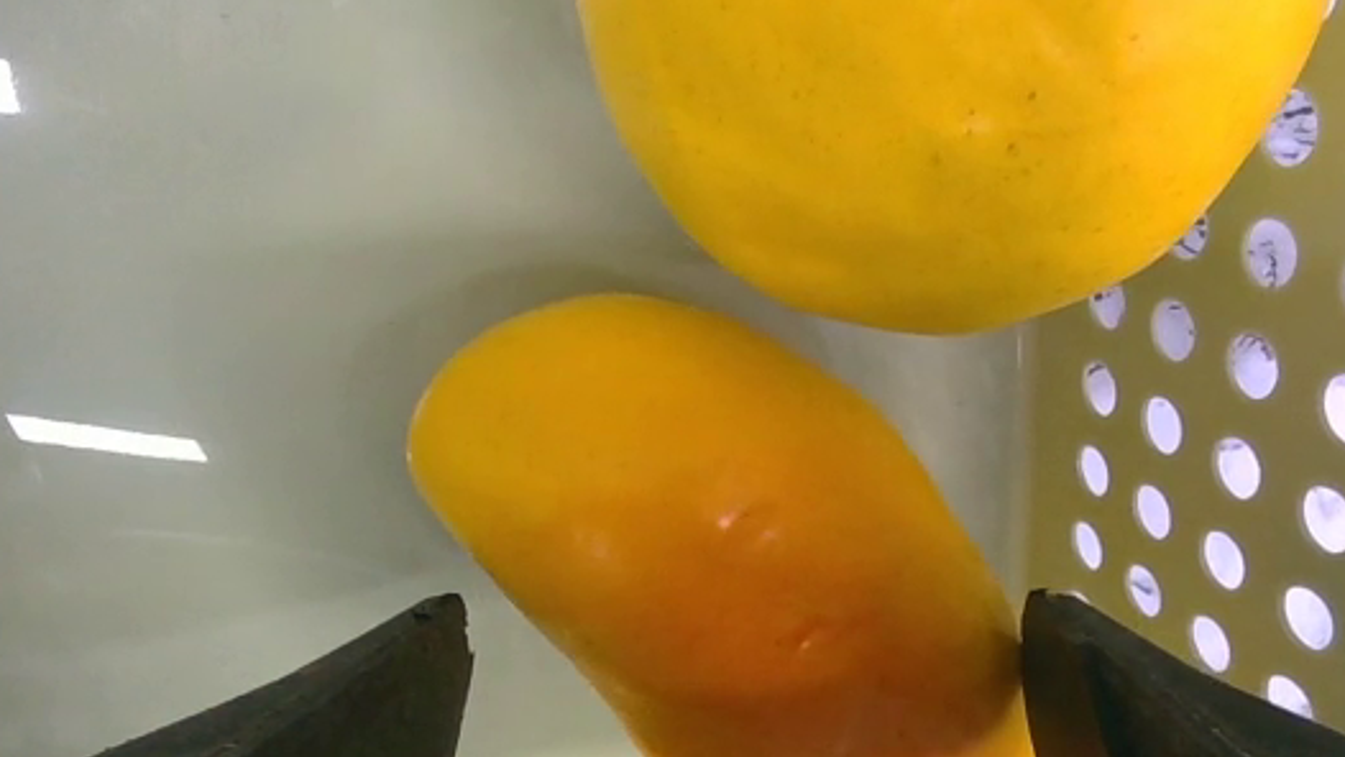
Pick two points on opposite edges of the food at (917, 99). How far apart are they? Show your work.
Actual size ≈ 6.5 cm
Edges: (604, 99), (1282, 99)
Size in pixels = 1282 - 604 = 678 px
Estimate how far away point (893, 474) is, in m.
0.13
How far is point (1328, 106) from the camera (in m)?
0.11
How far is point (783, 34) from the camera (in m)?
0.08
